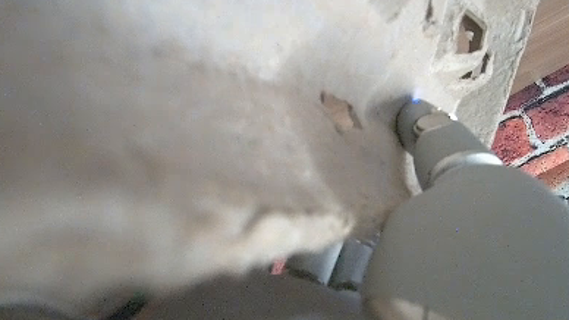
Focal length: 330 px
Input: Estimate how far from the lens the point at 559,85 is. Give it in cm. Digits only.
Output: 48.5
Input: In this picture, how far from the camera is the point at 516,80? Give it in cm. Digits only.
Output: 43.8
Input: How far away does the point at 565,131 sit from the point where this was shot? Give it in cm. Digits only.
Output: 45.8
Input: At what distance from the camera does the point at 521,151 appear? Give it in cm. Digits only.
Output: 45.9
Input: If I drew a straight line from the point at 559,85 to the point at 565,131, how long would it be? Give it in cm. Digits only.
Output: 7.6
Input: Tell me how far it is between the point at 516,80 and the point at 521,151. Give it in cm. Digits only.
Output: 10.3
